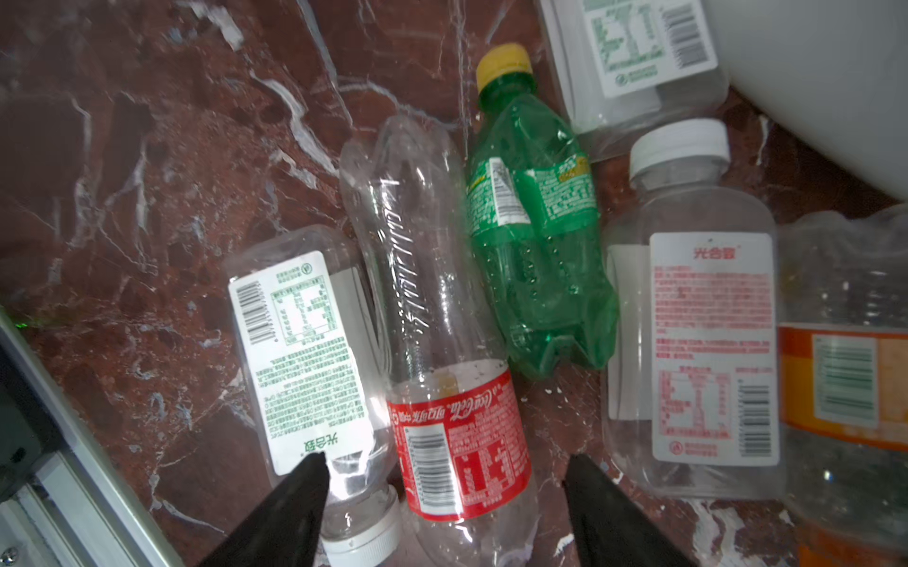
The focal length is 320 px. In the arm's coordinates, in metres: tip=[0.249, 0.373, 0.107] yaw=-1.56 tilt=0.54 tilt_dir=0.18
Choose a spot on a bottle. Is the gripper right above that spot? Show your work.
Bottle: at (534, 213)
Going straight down, the gripper lands at: (447, 427)
Gap right in the image ≈ 0.040 m
Gap up in the image ≈ 0.087 m
Image right, in the arm's axes = (cos(yaw), sin(yaw)) = (cos(-1.56), sin(-1.56)) = (0.011, -1.000)
Image up, in the arm's axes = (-sin(yaw), cos(yaw)) = (1.000, 0.011)
Move = gap right * image right + gap up * image up = 0.040 * (0.011, -1.000) + 0.087 * (1.000, 0.011) = (0.087, -0.039) m
Target = tip + move = (0.249, 0.373) + (0.087, -0.039) = (0.336, 0.334) m
Length of the move = sqrt(0.087^2 + (-0.039)^2) = 0.095 m
Lined up (within 0.02 m)? 0.095 >= 0.02, so no
